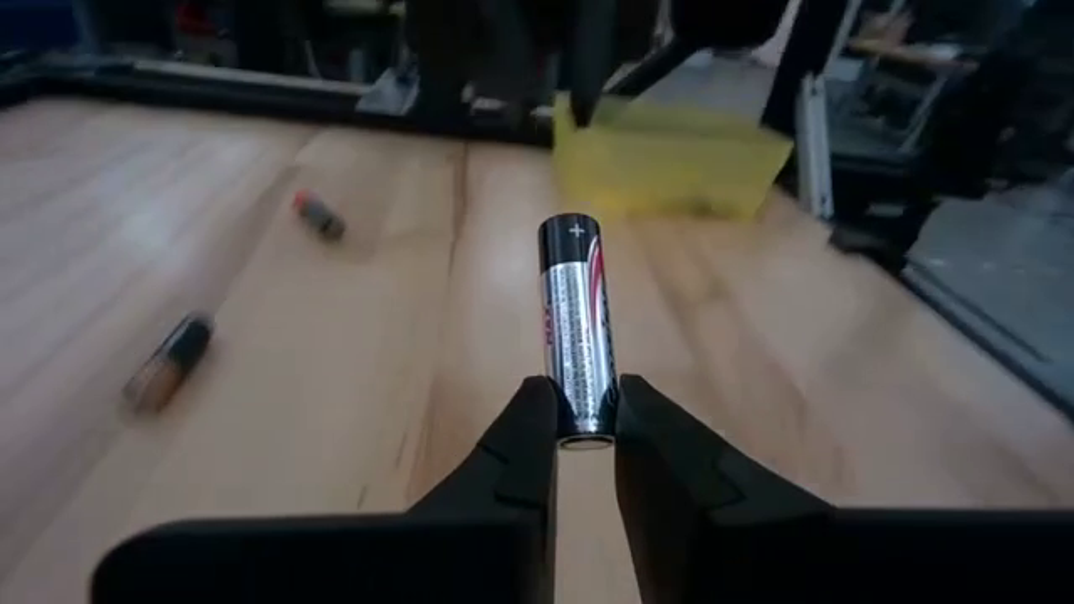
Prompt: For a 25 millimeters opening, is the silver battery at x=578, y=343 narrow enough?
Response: yep

